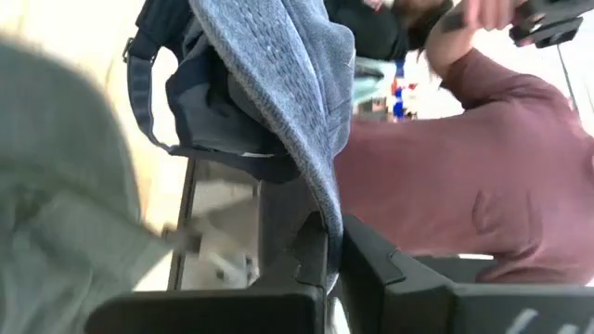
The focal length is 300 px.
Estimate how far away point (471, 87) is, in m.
0.746
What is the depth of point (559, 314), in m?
0.036
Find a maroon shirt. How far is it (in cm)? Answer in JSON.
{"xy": [469, 182], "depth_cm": 66.5}
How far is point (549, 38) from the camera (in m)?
0.482
